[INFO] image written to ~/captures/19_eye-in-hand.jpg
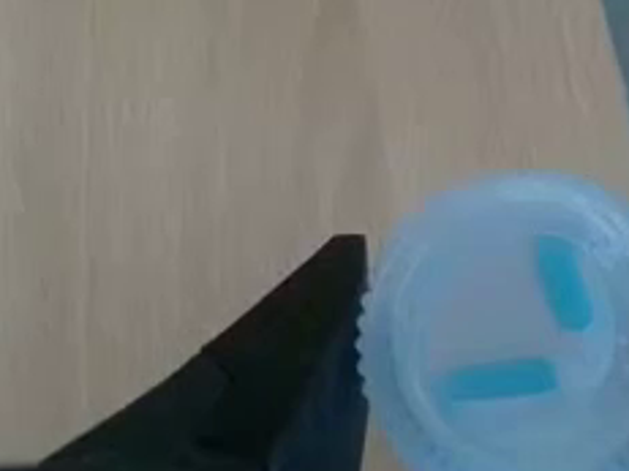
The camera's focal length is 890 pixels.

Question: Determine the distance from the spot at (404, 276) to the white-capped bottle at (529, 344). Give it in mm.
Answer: 13 mm

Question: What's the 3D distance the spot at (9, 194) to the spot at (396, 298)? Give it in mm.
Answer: 94 mm

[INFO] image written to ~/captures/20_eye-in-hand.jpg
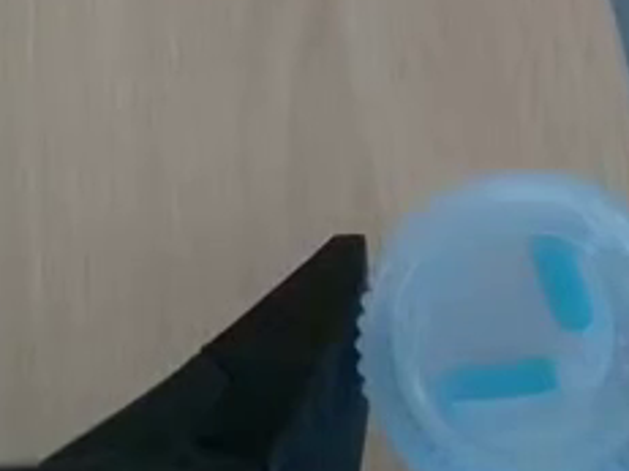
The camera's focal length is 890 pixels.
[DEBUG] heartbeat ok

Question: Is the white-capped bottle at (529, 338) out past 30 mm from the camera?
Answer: yes

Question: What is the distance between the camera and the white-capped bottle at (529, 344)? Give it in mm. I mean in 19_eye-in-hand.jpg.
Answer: 79 mm

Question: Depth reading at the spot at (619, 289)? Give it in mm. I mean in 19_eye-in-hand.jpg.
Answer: 78 mm

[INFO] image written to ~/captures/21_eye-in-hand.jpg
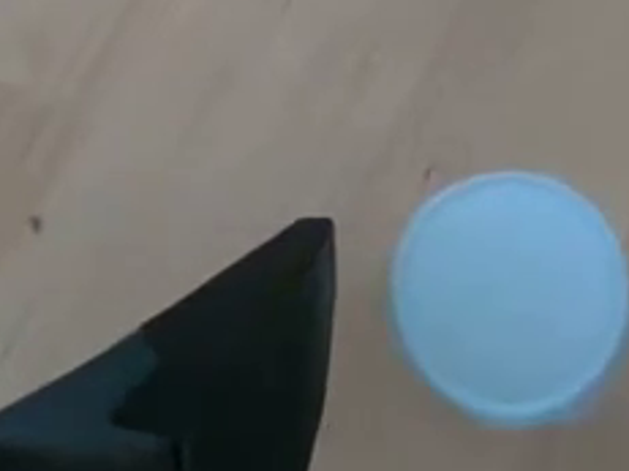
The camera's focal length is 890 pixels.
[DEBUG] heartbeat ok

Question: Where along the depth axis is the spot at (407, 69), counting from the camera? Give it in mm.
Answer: 159 mm

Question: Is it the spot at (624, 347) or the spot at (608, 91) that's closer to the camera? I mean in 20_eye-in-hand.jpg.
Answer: the spot at (624, 347)

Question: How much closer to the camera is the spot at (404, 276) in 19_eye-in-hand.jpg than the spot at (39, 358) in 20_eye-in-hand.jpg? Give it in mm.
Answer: 61 mm

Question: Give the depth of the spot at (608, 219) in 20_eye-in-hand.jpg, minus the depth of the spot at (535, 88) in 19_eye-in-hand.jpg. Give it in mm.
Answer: -79 mm

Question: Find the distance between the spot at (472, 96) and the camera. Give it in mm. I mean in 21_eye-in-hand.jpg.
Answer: 159 mm

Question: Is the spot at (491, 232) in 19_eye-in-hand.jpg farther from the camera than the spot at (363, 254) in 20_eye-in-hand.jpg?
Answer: no

